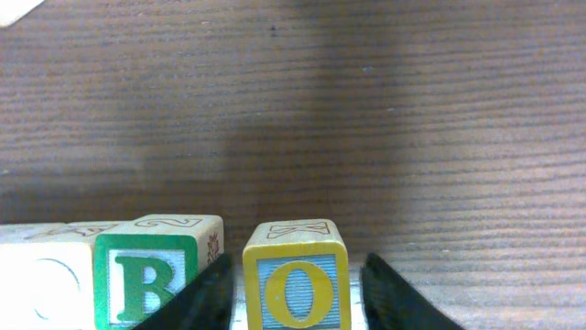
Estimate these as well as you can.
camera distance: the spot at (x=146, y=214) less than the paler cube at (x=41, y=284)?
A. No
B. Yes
A
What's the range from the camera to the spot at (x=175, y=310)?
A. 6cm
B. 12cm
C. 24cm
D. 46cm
A
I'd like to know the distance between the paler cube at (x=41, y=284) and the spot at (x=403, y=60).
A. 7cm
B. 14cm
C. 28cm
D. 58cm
B
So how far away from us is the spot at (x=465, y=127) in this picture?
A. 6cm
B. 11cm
B
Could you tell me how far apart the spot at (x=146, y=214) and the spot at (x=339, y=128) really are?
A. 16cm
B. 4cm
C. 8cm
C
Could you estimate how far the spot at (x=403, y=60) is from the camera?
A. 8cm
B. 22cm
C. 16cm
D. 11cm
D
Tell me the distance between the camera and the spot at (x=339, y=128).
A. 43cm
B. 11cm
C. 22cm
B
